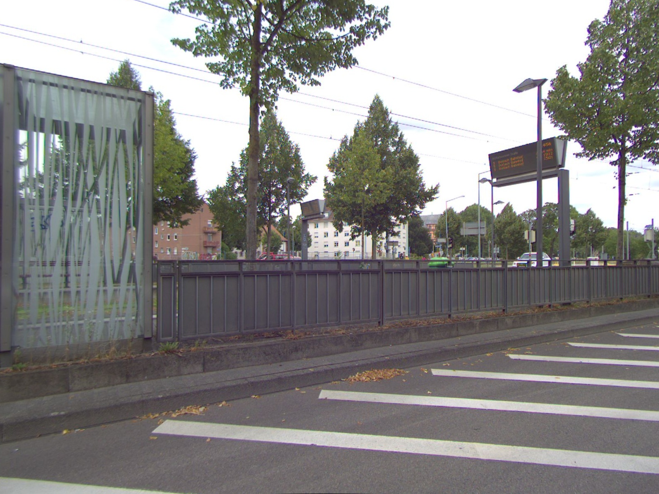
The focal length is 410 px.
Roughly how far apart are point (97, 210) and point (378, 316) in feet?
12.4

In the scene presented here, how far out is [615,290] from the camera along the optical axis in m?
9.57

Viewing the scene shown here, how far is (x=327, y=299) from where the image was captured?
549 cm

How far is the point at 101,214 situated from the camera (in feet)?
13.4

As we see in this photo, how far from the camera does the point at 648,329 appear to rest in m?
7.70

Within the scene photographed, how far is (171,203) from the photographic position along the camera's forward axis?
2681 centimetres

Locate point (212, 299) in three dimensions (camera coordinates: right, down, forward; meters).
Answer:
(-1.36, 0.59, 4.68)

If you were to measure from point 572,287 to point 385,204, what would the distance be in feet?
93.9

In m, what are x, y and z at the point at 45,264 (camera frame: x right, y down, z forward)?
(-2.70, 0.16, 3.84)

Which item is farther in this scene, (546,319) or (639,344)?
(546,319)

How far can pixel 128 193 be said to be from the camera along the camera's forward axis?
430cm

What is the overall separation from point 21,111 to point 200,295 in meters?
2.42

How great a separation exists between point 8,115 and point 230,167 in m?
26.4

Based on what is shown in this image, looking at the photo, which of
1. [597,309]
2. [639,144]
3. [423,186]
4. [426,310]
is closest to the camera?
[426,310]

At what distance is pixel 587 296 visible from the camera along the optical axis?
8.91 m

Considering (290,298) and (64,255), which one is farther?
(290,298)

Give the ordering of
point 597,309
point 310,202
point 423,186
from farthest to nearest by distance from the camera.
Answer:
point 423,186, point 310,202, point 597,309

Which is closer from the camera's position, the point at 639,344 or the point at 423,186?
the point at 639,344

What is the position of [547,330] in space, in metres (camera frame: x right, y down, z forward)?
(3.69, 1.36, 6.90)

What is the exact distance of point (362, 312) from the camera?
5768 millimetres

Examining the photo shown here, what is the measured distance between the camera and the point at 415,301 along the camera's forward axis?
6.31 m

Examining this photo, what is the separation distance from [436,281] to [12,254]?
217 inches

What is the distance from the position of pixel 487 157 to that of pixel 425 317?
5.42 meters
